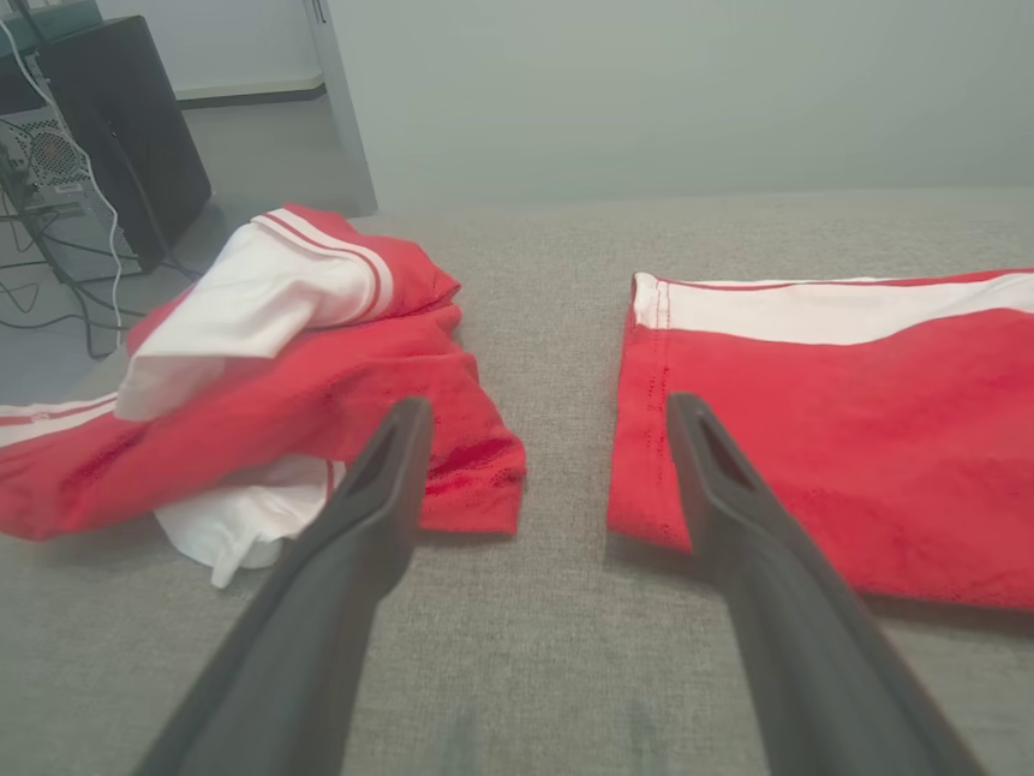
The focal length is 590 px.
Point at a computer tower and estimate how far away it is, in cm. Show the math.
Position in the image: (97, 69)
Opposite edges: (41, 46), (130, 269)
Size in pixels = sqrt((130 - 41)**2 + (269 - 46)**2) = 240 px
Real size ~ 43.1 cm
Distance from the camera = focal length * real size / size in pixels = 590 * 43.1 / 240 = 106.0 cm
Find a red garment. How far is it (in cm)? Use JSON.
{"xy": [300, 339], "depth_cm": 21.5}
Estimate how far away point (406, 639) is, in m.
0.180
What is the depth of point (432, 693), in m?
0.168
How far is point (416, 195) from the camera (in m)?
0.775
